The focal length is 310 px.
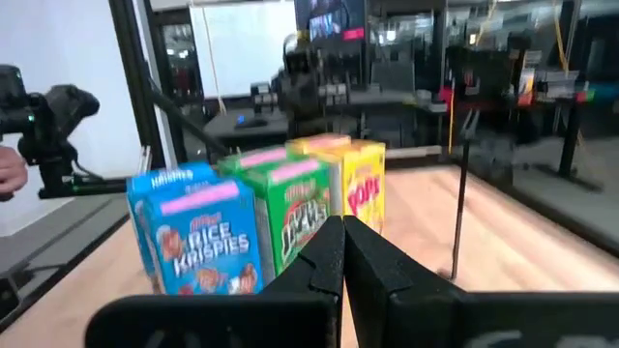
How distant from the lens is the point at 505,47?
7.423 feet

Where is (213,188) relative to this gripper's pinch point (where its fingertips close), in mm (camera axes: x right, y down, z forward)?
(-88, -8, 127)

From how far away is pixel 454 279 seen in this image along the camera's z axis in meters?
0.377

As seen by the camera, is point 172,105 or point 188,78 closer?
point 172,105

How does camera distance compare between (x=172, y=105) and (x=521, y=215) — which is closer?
(x=521, y=215)

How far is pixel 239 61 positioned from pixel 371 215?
342.0cm

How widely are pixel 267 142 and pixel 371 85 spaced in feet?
2.060

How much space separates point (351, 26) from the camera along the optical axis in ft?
3.730

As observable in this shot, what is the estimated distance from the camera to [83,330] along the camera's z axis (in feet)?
1.089

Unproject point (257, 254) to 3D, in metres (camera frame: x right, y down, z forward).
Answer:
(-0.050, 0.068, 0.265)

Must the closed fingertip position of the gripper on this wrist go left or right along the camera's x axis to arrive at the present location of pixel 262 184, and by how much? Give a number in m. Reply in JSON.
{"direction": "left", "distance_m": 0.055}

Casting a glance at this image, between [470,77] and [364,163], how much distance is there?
2.304 meters

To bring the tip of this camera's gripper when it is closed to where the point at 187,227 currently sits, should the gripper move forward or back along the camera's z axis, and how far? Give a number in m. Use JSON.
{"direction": "forward", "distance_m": 0.113}

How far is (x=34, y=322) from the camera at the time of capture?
34.8cm

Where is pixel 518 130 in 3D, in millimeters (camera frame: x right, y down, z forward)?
(2263, -496, 3469)

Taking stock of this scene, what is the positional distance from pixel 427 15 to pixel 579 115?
189.4 centimetres

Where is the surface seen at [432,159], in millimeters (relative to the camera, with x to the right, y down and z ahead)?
(301, -40, 806)

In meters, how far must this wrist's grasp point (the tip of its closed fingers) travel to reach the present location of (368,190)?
0.234

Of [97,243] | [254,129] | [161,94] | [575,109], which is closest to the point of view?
[97,243]

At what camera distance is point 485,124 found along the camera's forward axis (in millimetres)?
3471

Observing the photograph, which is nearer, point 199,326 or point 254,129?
point 199,326

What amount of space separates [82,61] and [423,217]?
3.423m

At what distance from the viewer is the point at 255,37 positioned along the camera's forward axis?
3.317m

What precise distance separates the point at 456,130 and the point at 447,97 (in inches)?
11.74

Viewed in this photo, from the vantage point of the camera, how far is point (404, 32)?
365.5 cm

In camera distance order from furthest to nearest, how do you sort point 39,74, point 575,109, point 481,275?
point 575,109, point 39,74, point 481,275

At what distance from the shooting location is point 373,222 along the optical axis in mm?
358
